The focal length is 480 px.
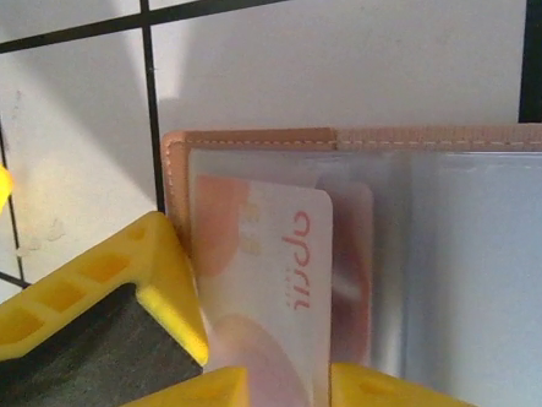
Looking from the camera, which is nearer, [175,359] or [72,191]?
[175,359]

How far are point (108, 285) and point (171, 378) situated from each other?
27 millimetres

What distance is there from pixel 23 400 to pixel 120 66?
99 mm

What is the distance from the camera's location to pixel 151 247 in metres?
0.12

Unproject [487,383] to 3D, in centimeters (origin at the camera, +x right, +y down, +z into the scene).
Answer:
(4.1, 3.4, 8.9)

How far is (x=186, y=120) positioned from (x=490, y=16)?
0.263ft

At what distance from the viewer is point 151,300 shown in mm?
103

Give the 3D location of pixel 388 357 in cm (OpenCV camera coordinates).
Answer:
(2.5, 3.3, 10.1)

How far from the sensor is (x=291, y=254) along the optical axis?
0.340 ft

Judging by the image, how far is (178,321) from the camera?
111 millimetres

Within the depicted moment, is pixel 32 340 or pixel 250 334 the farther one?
pixel 250 334

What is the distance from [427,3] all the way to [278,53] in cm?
3.5

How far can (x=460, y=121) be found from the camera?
0.09 m

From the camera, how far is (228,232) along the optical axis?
0.12 meters

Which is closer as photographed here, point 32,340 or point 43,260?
point 32,340

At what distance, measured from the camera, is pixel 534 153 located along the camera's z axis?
0.08 metres

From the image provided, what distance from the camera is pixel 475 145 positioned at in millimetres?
88

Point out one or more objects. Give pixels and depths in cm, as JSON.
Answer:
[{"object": "pale pink card", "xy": [283, 267], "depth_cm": 10.6}, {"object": "open card holder", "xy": [521, 255], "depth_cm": 8.2}]
